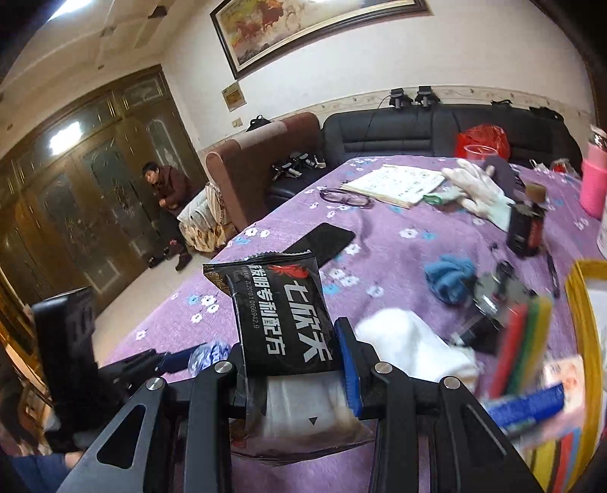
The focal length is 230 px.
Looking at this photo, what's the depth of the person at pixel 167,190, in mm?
2013 millimetres or so.
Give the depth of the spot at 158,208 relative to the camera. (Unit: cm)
It's roughly 260.7 centimetres from the lens.
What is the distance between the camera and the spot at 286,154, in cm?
150.6 centimetres, roughly.
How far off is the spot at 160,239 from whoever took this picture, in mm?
The camera is 2702 millimetres from the spot at 160,239.
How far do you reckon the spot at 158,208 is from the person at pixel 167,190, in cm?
Roughly 78.9 centimetres in a straight line.
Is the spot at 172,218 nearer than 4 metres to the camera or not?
yes
